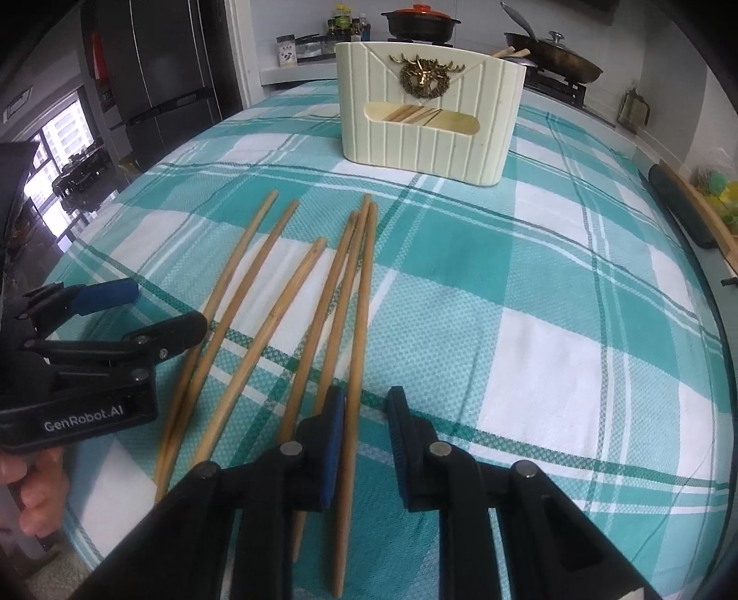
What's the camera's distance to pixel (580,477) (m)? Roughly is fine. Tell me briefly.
I'd say 0.09 m.
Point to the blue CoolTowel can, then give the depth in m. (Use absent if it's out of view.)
absent
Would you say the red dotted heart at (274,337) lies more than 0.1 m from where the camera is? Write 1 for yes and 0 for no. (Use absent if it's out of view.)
absent
